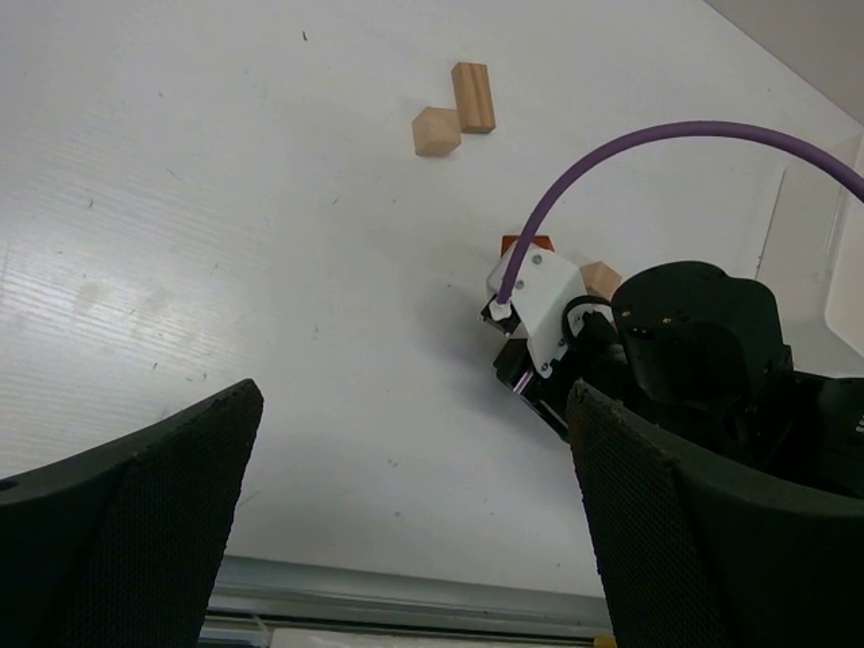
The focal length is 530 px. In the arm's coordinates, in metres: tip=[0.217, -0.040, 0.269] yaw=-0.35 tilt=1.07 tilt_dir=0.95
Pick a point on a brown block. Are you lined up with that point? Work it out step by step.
Brown block: pixel (473, 88)
Where the gripper would land if it went straight down: (263, 391)
Gap right in the picture ≈ 0.162 m
Gap up in the picture ≈ 0.266 m
Picture right, in the arm's axes = (cos(yaw), sin(yaw)) = (cos(-0.35), sin(-0.35)) = (0.939, -0.343)
Picture up, in the arm's axes = (-sin(yaw), cos(yaw)) = (0.343, 0.939)
Move = gap right * picture right + gap up * picture up = 0.162 * (0.939, -0.343) + 0.266 * (0.343, 0.939) = (0.243, 0.194) m
New position = tip + move = (0.217, -0.040) + (0.243, 0.194) = (0.460, 0.154) m
Distance to move = sqrt(0.243^2 + 0.194^2) = 0.311 m
Lined up (within 0.02 m)? 0.311 >= 0.02, so no
